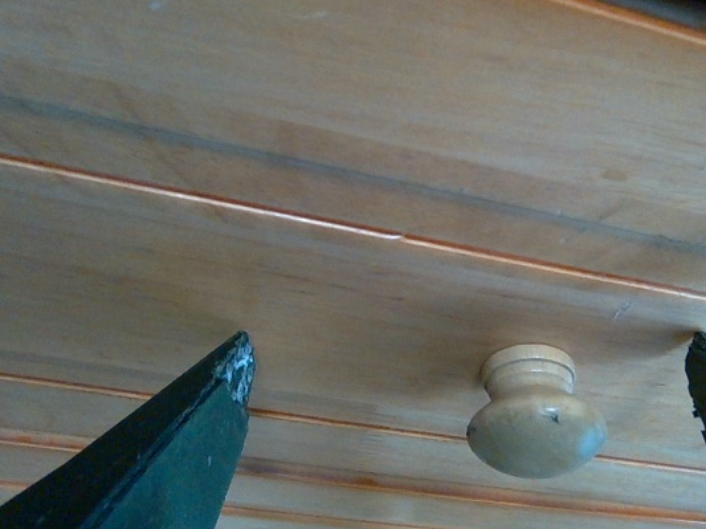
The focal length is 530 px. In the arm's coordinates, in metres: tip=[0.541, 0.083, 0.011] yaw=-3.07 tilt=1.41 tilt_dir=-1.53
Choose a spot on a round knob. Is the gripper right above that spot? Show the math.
Round knob: at (534, 415)
Going straight down, the gripper lands at: (459, 343)
Error right in the picture: about 0.012 m
Error up in the picture: about -0.015 m
Picture right, in the arm's axes = (cos(yaw), sin(yaw)) = (cos(-3.07), sin(-3.07)) = (-0.997, -0.072)
Picture up, in the arm's axes = (-sin(yaw), cos(yaw)) = (0.072, -0.997)
Move = error right * picture right + error up * picture up = 0.012 * (-0.997, -0.072) + (-0.015) * (0.072, -0.997) = (-0.013, 0.014) m
Goal = tip + move = (0.541, 0.083) + (-0.013, 0.014) = (0.528, 0.097) m
Distance to move = sqrt((-0.013)^2 + 0.014^2) = 0.019 m
Lined up (within 0.02 m)? 0.019 < 0.02, so yes
